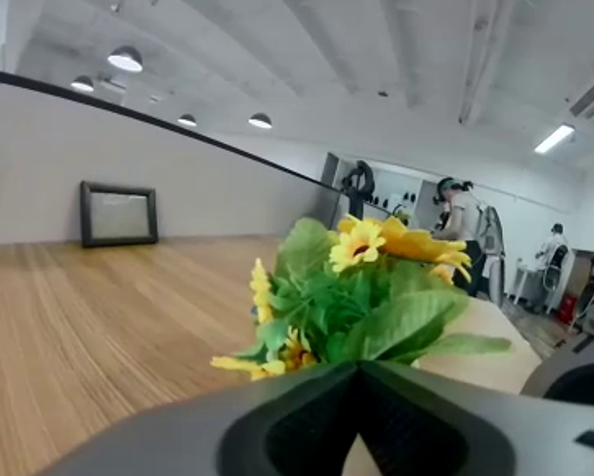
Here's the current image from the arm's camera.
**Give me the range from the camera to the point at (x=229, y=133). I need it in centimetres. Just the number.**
611

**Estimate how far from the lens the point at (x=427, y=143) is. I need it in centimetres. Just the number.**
463

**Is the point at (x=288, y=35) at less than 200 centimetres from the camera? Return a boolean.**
false

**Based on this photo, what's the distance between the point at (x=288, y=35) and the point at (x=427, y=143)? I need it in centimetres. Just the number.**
349

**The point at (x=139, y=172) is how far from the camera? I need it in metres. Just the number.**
0.48

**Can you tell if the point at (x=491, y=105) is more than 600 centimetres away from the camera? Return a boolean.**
false

